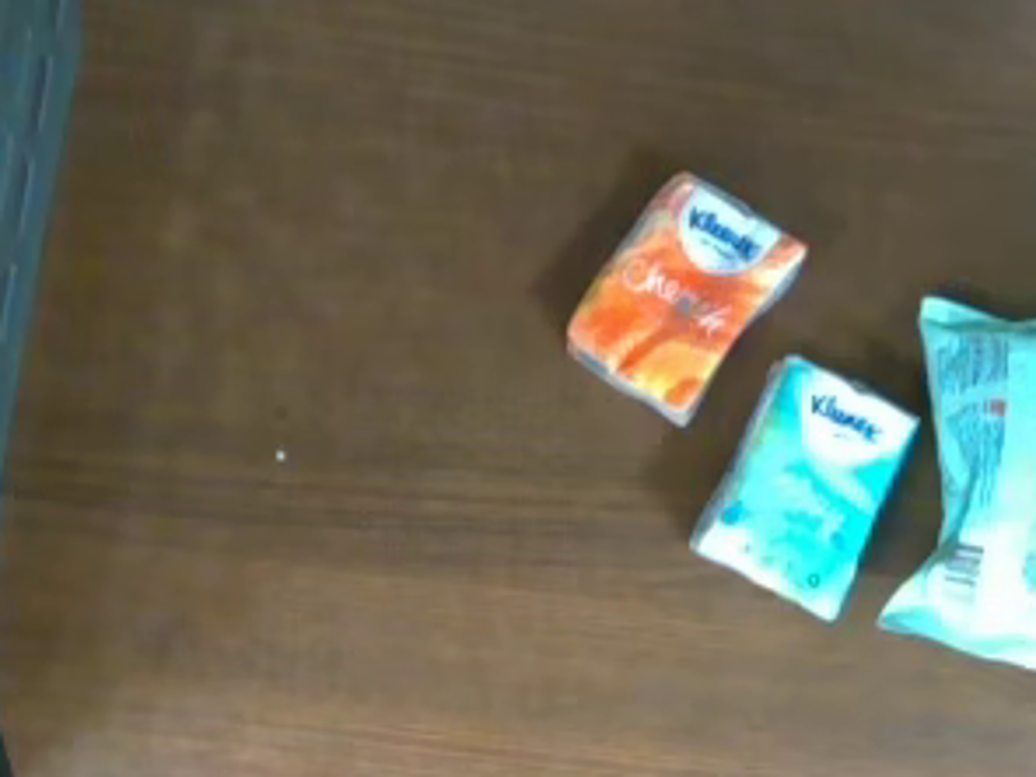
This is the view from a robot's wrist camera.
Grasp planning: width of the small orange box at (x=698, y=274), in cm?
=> 5.1 cm.
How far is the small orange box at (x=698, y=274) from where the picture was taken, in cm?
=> 39.6 cm.
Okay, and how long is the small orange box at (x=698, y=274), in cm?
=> 7.7 cm.
